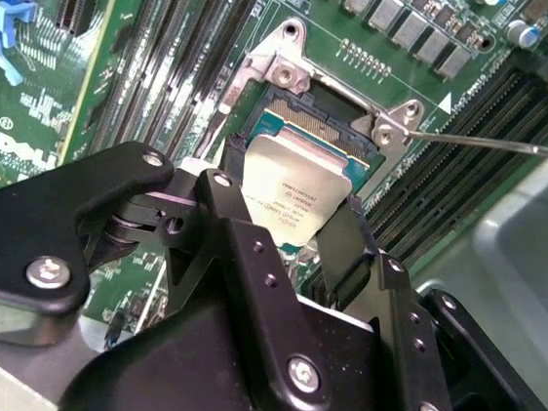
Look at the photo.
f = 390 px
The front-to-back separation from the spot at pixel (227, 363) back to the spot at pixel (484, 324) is 96 mm.
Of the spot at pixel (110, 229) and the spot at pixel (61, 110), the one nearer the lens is the spot at pixel (110, 229).
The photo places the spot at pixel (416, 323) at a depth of 94 mm.
